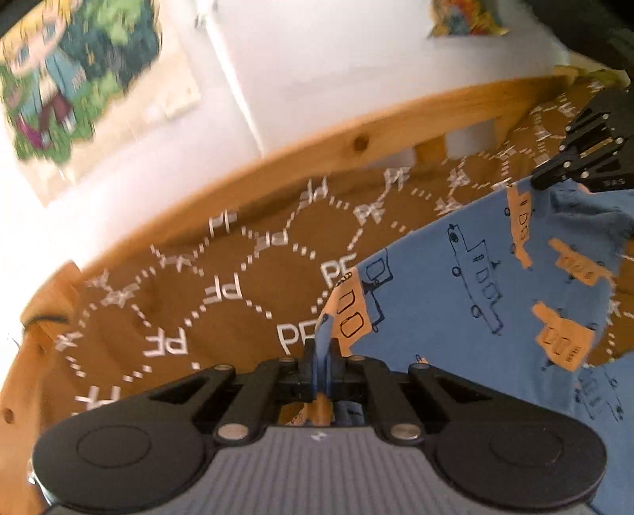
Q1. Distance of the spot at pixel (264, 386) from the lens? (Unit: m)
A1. roughly 0.080m

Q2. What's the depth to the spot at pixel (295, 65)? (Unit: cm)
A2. roughly 32.8cm

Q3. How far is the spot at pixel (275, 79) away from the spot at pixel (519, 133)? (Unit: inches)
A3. roughly 14.5in

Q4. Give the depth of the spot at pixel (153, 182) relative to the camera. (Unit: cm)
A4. roughly 33.2cm

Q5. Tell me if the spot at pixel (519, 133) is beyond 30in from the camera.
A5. nope

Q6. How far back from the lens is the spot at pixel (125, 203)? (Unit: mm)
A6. roughly 327mm

